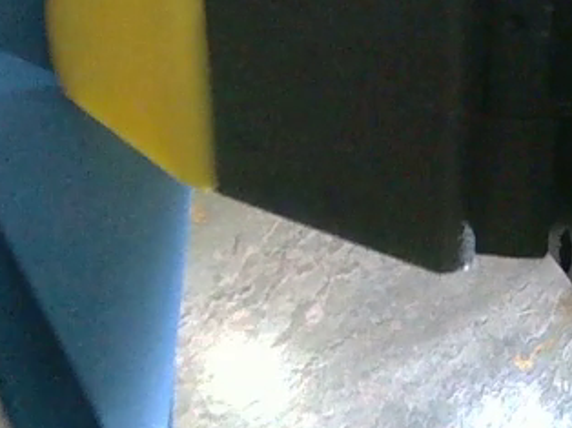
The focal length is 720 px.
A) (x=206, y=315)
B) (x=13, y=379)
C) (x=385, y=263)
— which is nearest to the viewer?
(x=13, y=379)

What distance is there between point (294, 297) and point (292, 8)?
81mm

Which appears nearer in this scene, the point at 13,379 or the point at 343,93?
the point at 343,93

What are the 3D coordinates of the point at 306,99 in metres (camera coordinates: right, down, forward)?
(0.003, -0.014, 0.088)

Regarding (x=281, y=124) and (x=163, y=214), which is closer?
(x=281, y=124)

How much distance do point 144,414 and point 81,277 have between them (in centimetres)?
2.9

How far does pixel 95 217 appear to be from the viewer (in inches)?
4.89

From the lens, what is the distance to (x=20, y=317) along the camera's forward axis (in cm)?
11.8

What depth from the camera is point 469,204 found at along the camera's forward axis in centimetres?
9.2

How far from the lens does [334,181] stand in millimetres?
90

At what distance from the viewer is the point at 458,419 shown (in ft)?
0.640

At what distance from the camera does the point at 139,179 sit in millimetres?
129

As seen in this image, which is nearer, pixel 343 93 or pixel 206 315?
pixel 343 93

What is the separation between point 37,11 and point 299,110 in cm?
5.2

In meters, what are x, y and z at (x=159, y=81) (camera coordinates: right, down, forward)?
(-0.016, -0.017, 0.093)

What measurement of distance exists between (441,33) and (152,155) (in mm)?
42

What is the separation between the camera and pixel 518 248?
0.315ft

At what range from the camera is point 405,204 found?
0.295 ft

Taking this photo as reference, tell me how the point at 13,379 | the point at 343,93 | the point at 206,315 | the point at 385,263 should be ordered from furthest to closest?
the point at 385,263
the point at 206,315
the point at 13,379
the point at 343,93

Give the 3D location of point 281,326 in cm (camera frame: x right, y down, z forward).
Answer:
(-0.1, 2.4, 15.3)

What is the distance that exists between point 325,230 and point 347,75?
20 mm

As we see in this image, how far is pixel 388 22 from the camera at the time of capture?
0.273 feet

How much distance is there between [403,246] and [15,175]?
0.206ft
